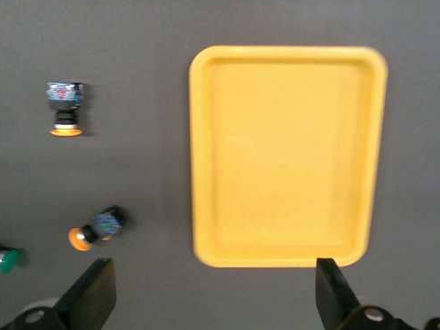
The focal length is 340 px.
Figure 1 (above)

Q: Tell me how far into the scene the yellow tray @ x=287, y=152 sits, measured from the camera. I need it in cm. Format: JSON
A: {"value_cm": 51.9}
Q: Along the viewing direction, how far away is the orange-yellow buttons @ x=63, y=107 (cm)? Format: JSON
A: {"value_cm": 48.1}
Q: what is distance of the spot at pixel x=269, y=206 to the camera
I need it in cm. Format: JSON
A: {"value_cm": 54.6}
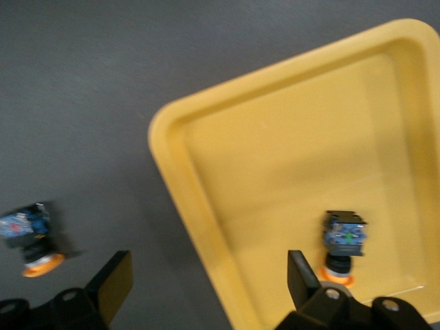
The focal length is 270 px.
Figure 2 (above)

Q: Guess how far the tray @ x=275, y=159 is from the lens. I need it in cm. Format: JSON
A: {"value_cm": 28.1}
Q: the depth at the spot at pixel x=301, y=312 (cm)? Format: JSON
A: {"value_cm": 8.8}
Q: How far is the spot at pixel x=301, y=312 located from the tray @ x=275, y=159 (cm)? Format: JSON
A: {"value_cm": 20.3}
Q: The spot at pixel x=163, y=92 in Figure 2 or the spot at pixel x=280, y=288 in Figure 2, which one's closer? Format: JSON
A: {"value": "spot at pixel x=163, y=92 in Figure 2"}
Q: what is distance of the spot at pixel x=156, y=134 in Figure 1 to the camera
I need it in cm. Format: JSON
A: {"value_cm": 51.9}
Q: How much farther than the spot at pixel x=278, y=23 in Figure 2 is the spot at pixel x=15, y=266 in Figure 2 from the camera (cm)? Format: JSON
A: {"value_cm": 8.9}
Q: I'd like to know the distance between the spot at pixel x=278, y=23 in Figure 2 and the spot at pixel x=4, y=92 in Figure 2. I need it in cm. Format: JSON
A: {"value_cm": 28.1}
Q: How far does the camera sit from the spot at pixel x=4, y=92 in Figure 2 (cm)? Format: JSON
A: {"value_cm": 26.8}
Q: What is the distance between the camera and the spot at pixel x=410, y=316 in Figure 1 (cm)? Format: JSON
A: {"value_cm": 60.5}
